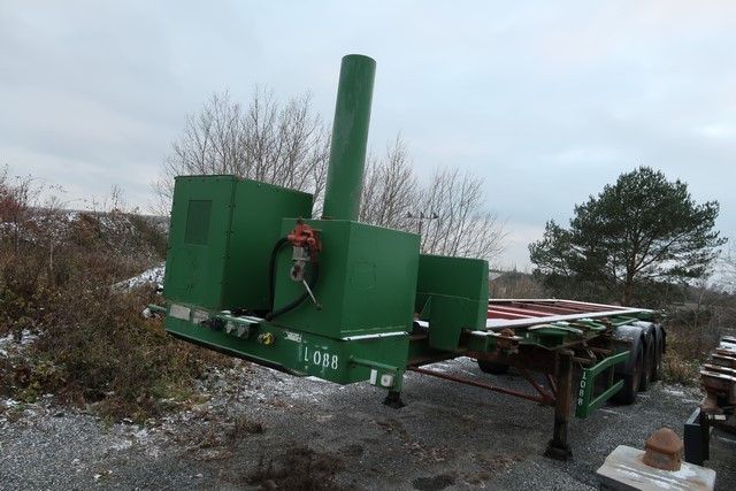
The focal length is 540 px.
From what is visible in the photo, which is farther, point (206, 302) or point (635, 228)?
point (635, 228)

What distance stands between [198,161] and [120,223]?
3.40 metres

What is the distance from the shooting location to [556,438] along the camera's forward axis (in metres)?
5.12

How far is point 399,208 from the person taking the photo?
20.3 m

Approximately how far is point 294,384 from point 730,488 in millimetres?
4683

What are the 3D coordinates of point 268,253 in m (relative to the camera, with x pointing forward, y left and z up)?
(4.02, 0.75, -0.06)

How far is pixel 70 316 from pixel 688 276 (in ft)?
72.2

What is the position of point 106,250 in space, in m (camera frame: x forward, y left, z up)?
(11.85, 5.79, -0.10)

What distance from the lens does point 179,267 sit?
4.15 m

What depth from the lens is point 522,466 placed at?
4852mm

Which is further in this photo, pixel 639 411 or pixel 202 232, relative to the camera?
pixel 639 411

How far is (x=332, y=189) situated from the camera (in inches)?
155

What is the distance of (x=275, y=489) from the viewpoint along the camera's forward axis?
384cm

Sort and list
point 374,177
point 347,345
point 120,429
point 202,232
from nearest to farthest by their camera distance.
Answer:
point 347,345 < point 202,232 < point 120,429 < point 374,177

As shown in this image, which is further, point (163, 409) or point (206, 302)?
point (163, 409)

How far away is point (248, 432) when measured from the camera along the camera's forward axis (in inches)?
197

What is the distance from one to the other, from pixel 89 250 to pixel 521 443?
30.0ft

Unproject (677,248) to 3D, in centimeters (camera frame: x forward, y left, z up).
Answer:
(2177, -1260, -14)

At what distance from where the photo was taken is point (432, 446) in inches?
203

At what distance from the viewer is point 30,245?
8.98 metres

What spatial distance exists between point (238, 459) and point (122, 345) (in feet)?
8.83

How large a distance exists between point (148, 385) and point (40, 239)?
5.15 meters

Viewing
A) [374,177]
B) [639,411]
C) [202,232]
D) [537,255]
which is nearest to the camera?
[202,232]
